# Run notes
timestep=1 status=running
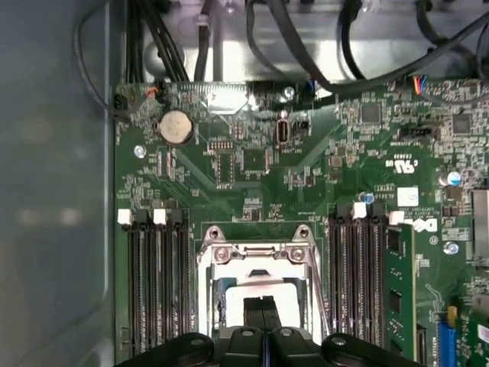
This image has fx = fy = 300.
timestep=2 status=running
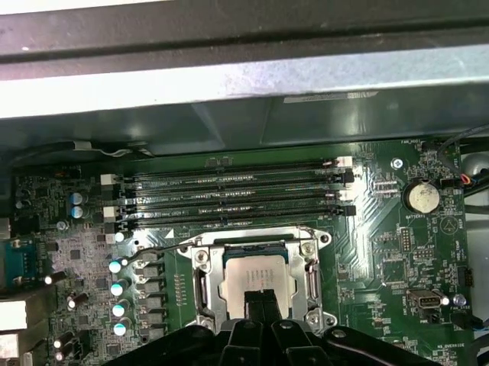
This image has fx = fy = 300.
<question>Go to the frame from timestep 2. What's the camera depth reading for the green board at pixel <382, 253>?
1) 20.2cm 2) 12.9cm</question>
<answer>1</answer>
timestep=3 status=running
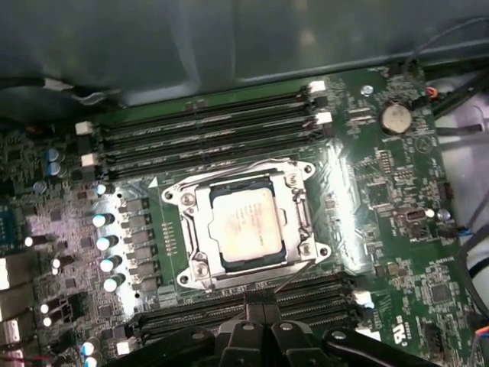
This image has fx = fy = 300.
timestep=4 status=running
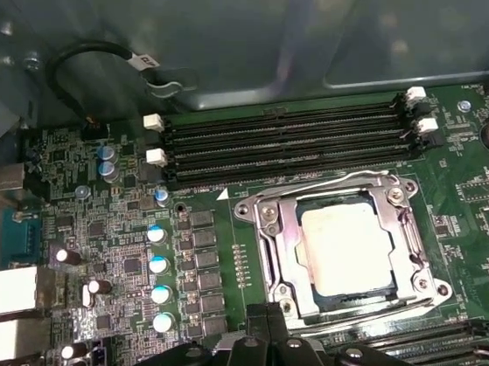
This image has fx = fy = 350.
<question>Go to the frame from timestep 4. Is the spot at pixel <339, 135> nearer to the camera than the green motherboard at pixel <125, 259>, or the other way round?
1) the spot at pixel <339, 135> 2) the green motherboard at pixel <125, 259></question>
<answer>2</answer>
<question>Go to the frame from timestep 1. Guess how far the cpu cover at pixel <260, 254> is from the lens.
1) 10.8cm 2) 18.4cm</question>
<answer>2</answer>
